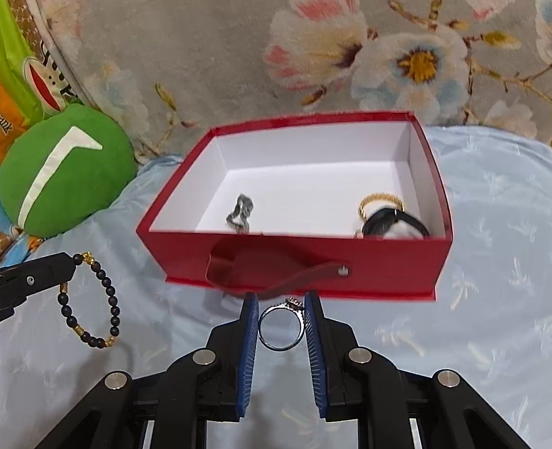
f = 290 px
Point column 337, row 206 and point column 116, row 217: distance, in cm?
=> 41.4 centimetres.
How far is it from point column 122, row 33 over to point column 225, row 415, in cm?
=> 60.5 centimetres.
If I'm looking through this camera, how far away is point column 205, row 214, in cm?
=> 44.4 centimetres.
Estimate how far from the lens point column 116, row 217 is. (Unit: cm)
=> 51.1 centimetres.
Which is the closer of the two, point column 295, row 239 or point column 506, row 101?
=> Point column 295, row 239.
Point column 506, row 101 is how far from point column 295, row 239, in cm?
=> 48.8 centimetres.
Depth reading at point column 337, row 206, in cm?
=> 39.0 centimetres.
Find which of point column 225, row 415 and point column 122, row 33 lies farther from the camera.
=> Point column 122, row 33.
